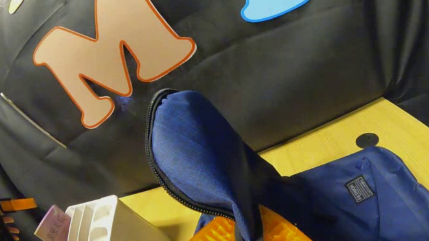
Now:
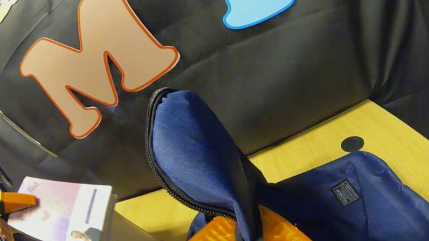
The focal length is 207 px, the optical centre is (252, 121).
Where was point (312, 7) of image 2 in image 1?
[328, 3]
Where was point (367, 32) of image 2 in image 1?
[382, 29]
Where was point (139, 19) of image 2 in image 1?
[156, 10]
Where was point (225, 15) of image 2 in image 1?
[242, 8]
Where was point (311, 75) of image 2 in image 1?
[327, 70]
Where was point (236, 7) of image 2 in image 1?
[253, 1]
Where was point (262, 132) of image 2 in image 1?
[277, 126]
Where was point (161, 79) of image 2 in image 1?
[177, 70]
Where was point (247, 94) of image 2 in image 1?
[263, 87]
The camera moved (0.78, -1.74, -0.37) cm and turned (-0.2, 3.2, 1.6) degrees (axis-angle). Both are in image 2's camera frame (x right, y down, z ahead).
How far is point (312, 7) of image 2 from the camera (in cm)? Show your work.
Same point in image 1: (328, 3)
Lens distortion: too large to triangulate
Estimated depth ~ 36.2 cm
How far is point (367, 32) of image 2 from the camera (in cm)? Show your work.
Same point in image 1: (382, 29)
Lens distortion: too large to triangulate
Estimated depth ~ 39.9 cm
